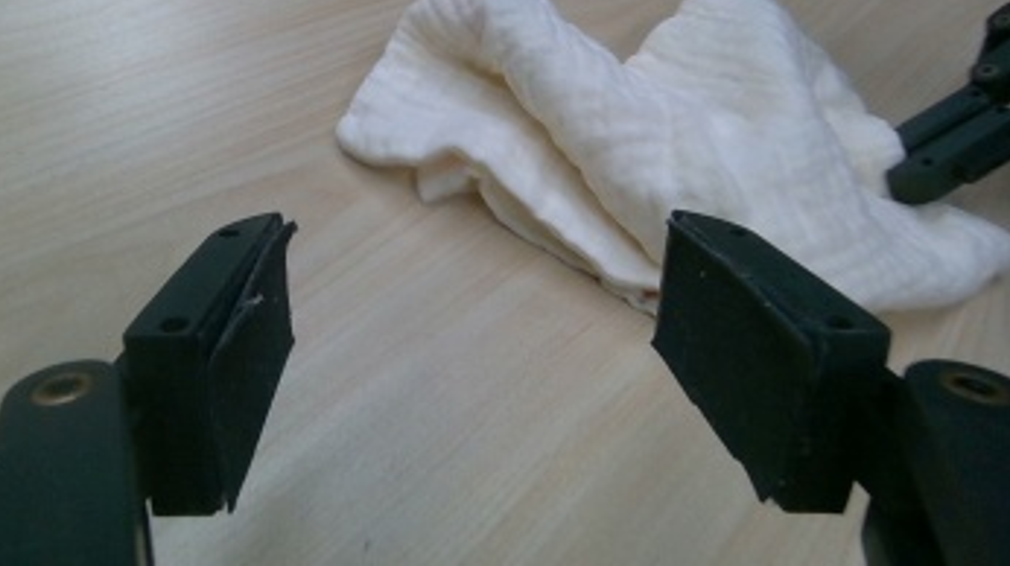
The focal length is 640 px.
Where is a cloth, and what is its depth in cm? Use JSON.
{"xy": [672, 115], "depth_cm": 19.6}
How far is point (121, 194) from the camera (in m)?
0.182
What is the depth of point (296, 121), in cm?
21.1
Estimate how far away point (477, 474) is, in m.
0.150
